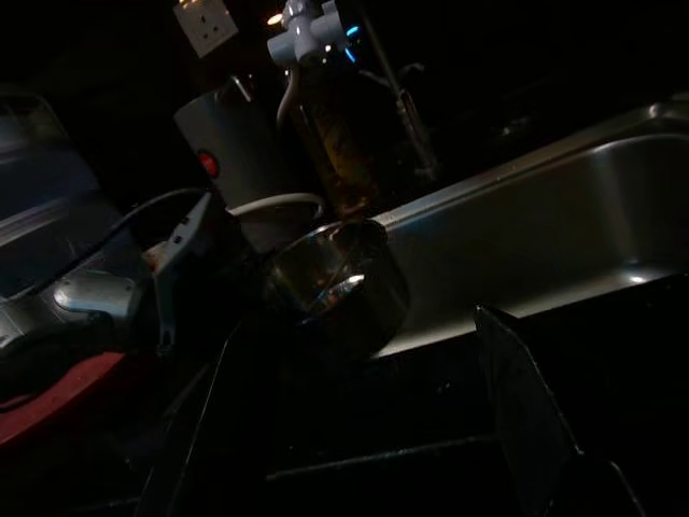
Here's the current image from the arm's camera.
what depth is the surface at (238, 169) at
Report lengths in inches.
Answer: about 25.0 inches
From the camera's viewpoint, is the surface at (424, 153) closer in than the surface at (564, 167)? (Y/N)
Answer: N
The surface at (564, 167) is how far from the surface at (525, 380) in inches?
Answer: about 19.6 inches
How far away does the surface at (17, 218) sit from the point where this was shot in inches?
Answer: about 25.5 inches
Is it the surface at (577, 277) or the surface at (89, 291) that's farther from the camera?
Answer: the surface at (577, 277)
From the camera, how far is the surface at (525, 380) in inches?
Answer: about 3.2 inches
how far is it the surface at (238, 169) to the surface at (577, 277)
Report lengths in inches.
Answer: about 18.9 inches
